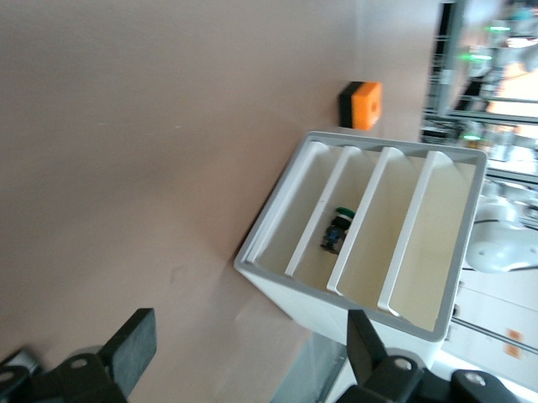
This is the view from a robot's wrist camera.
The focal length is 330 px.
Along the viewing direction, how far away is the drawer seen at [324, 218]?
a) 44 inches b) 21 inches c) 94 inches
b
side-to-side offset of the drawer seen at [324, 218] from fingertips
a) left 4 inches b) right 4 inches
b
